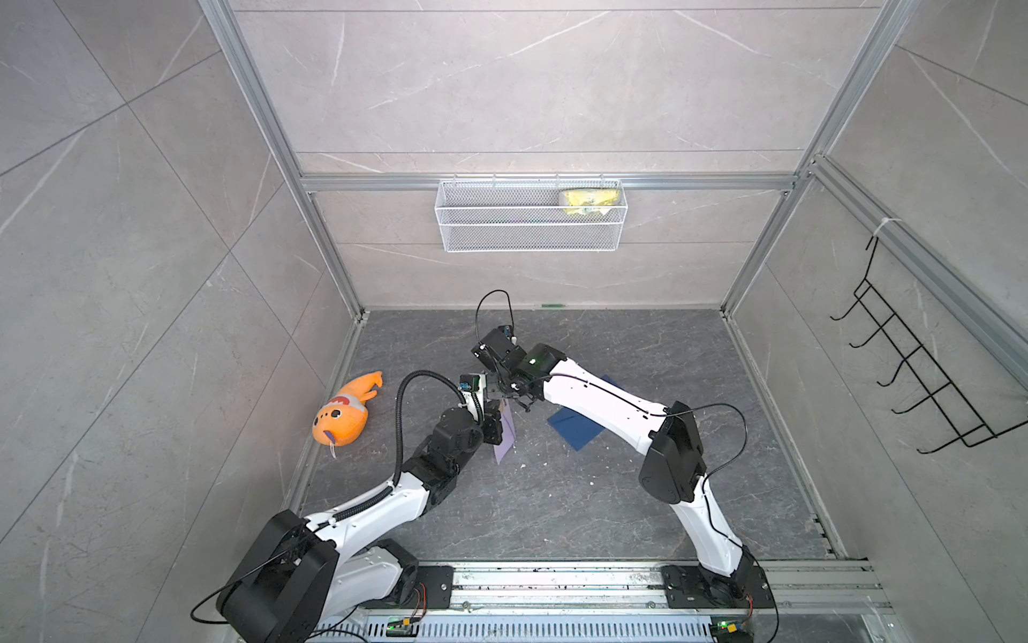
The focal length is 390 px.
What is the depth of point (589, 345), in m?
1.143
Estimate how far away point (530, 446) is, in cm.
94.0
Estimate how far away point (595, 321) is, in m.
1.199
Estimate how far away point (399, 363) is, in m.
1.106
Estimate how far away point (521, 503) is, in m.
0.855
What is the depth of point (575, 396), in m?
0.582
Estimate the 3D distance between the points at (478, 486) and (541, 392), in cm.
38.3
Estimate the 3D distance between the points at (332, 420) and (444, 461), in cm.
37.9
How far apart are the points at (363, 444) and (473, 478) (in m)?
0.287
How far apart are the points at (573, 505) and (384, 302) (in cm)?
84.1
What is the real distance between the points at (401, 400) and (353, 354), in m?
0.585
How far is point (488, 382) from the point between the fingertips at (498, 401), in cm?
9.0
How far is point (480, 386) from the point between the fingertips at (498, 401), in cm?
12.1
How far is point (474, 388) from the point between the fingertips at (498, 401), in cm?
13.5
